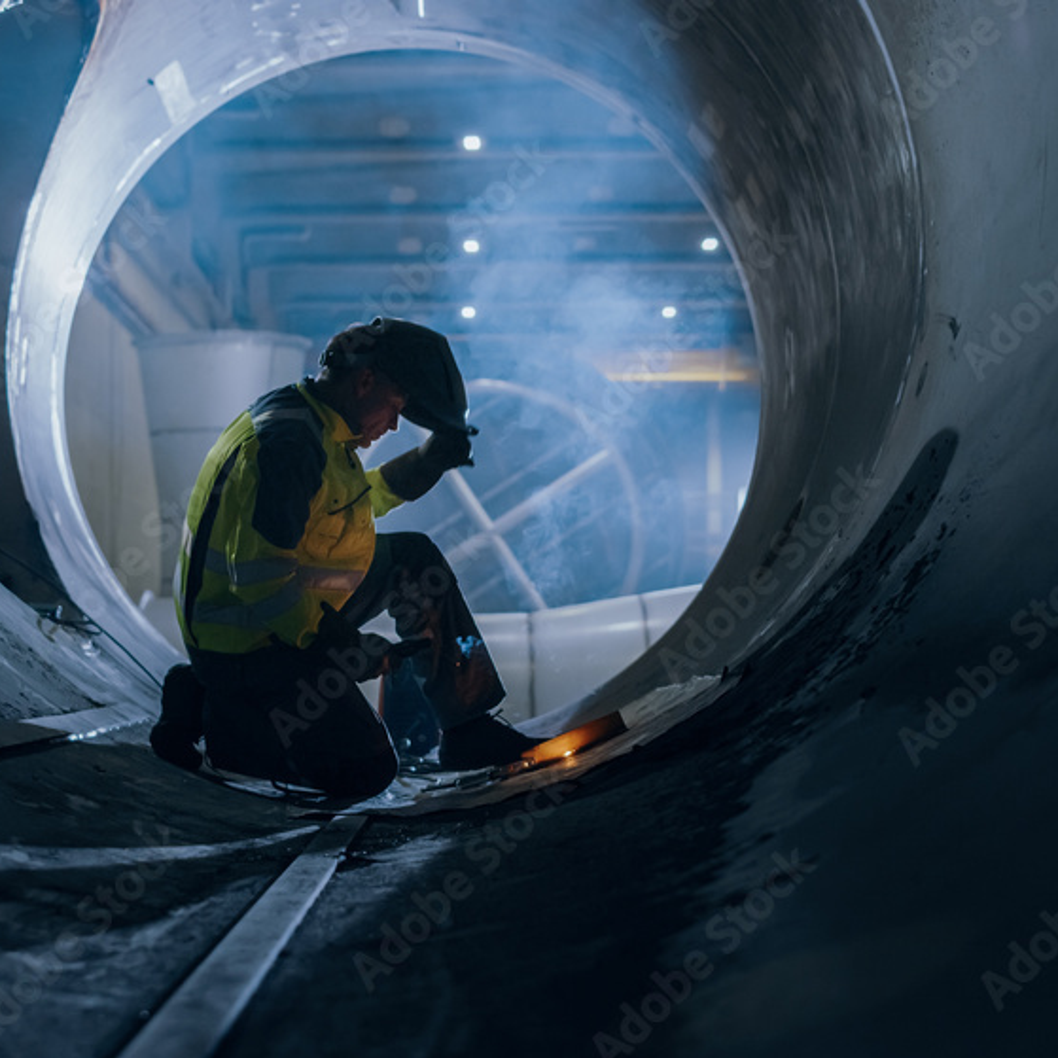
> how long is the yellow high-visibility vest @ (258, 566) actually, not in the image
0.61 meters
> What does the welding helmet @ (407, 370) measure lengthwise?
0.40 meters
